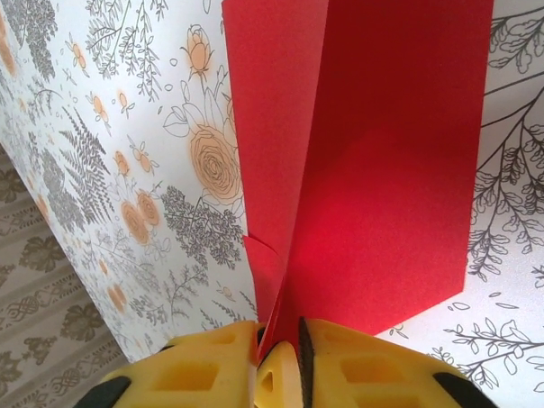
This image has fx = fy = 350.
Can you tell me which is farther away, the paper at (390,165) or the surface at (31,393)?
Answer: The surface at (31,393).
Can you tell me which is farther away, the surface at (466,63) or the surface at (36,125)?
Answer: The surface at (36,125).
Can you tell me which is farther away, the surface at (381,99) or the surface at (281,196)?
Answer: The surface at (281,196).
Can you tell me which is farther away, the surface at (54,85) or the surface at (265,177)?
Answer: The surface at (54,85).
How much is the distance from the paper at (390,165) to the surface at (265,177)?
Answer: Roughly 6.6 cm.
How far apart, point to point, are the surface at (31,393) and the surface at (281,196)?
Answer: Roughly 62.6 cm.
